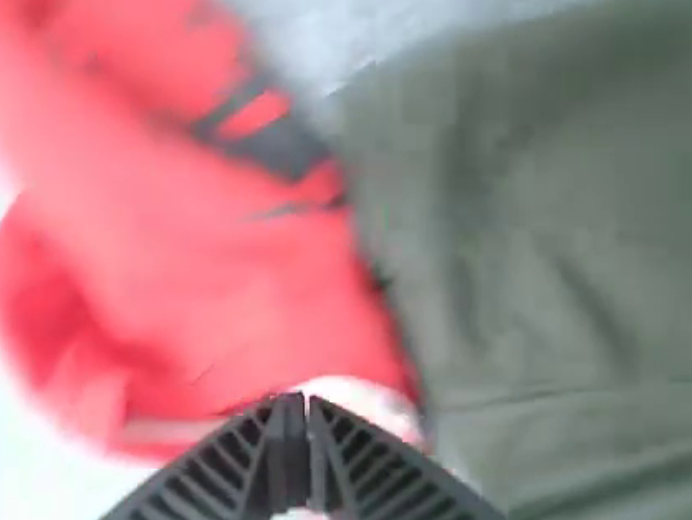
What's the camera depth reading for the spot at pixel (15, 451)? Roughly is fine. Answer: Roughly 29 centimetres
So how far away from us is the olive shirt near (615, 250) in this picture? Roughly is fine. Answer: Roughly 25 centimetres
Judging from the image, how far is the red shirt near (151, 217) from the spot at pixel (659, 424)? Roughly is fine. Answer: Roughly 18 centimetres
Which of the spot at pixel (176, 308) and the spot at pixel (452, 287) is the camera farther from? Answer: The spot at pixel (452, 287)
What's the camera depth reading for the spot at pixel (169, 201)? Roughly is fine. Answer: Roughly 21 centimetres
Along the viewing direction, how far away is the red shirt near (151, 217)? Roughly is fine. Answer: Roughly 21 centimetres
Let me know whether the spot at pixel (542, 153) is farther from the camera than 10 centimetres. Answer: Yes
